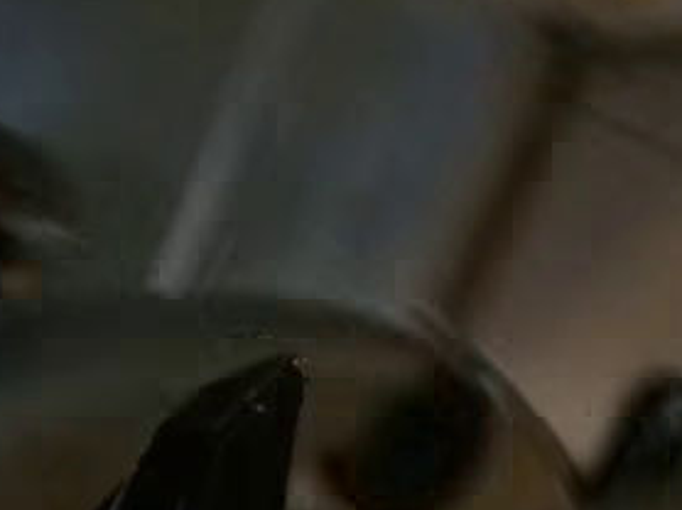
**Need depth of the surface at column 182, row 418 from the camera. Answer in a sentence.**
It's 101 mm away.

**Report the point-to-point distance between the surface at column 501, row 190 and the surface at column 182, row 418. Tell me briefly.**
737 mm

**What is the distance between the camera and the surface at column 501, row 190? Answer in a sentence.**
It's roughly 819 mm from the lens.

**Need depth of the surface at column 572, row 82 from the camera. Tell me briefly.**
Roughly 814 mm from the viewpoint.

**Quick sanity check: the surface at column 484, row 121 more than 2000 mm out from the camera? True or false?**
false

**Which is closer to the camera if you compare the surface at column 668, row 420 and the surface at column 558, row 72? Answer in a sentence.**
It looks like the surface at column 668, row 420 is nearer.

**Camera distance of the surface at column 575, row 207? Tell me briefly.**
Looks like 793 mm.

